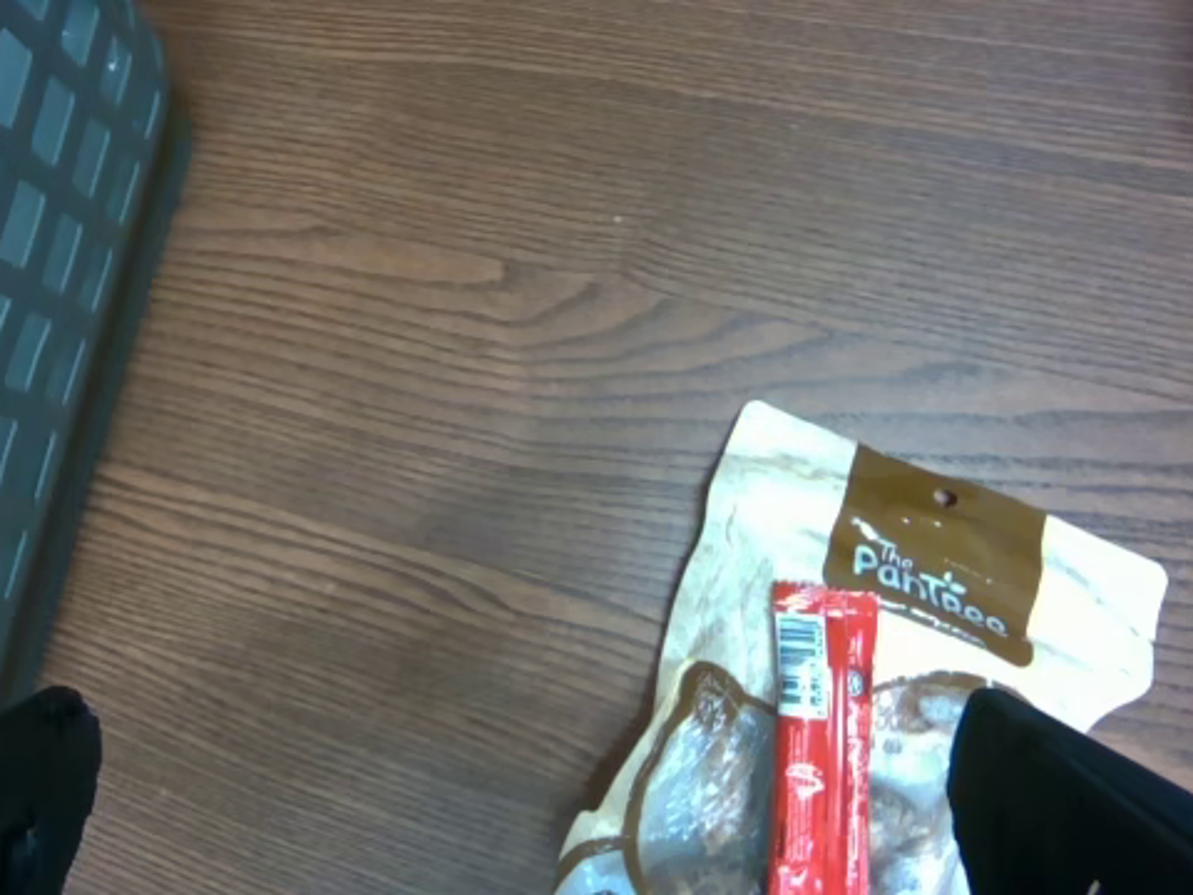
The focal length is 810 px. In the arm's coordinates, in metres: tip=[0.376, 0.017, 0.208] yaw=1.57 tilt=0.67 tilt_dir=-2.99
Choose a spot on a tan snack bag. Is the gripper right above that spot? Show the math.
Tan snack bag: at (1020, 605)
Spot straight below the gripper: (578, 658)
Gap right in the picture: about 0.150 m
Gap up in the picture: about 0.019 m
Picture right, in the arm's axes = (cos(yaw), sin(yaw)) = (cos(1.57), sin(1.57)) = (0.001, 1.000)
Picture up, in the arm's axes = (-sin(yaw), cos(yaw)) = (-1.000, 0.001)
Move = gap right * picture right + gap up * picture up = 0.150 * (0.001, 1.000) + 0.019 * (-1.000, 0.001) = (-0.019, 0.150) m
New position = tip + move = (0.376, 0.017) + (-0.019, 0.150) = (0.357, 0.167) m
Length of the move = sqrt((-0.019)^2 + 0.150^2) = 0.151 m
Lined up (within 0.02 m)? 0.151 >= 0.02, so no
